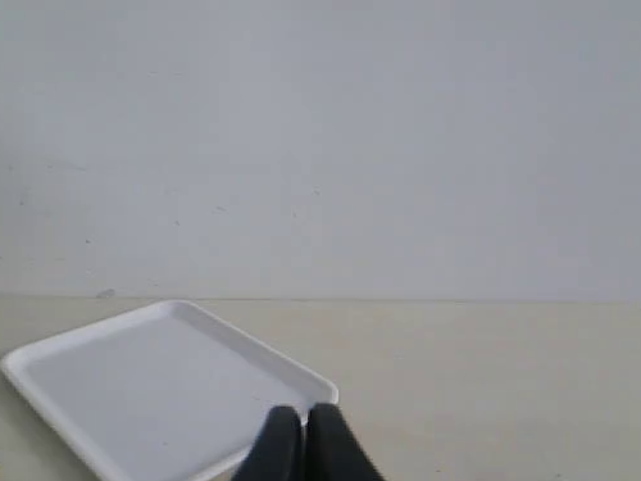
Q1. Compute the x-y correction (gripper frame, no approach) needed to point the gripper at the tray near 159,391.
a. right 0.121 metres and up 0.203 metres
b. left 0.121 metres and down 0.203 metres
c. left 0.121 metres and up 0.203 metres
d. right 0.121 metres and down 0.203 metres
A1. b

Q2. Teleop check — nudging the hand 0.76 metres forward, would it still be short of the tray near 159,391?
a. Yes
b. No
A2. b

